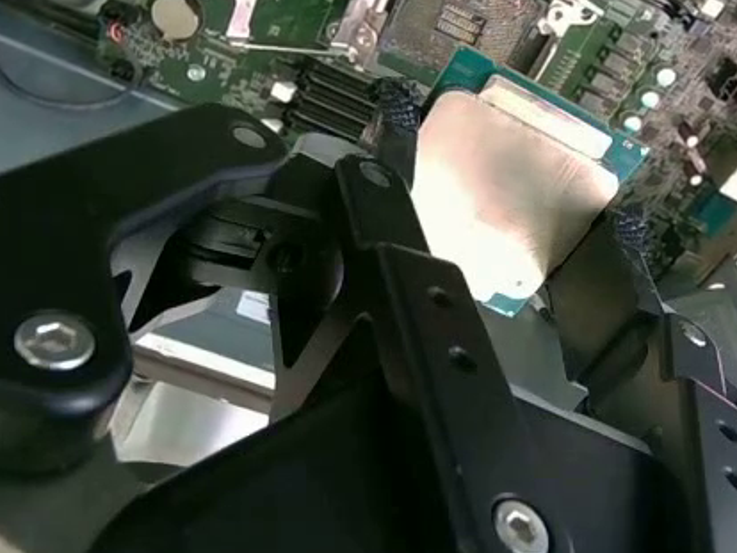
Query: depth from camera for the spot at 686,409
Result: ~9.2 centimeters
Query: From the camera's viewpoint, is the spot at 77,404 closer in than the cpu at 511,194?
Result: Yes
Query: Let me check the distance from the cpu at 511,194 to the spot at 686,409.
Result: ~6.3 centimeters
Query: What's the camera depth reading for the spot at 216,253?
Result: ~10.7 centimeters
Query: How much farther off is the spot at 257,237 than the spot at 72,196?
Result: ~2.3 centimeters
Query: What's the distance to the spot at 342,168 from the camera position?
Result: ~11.0 centimeters
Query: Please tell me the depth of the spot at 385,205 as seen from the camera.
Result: ~10.5 centimeters
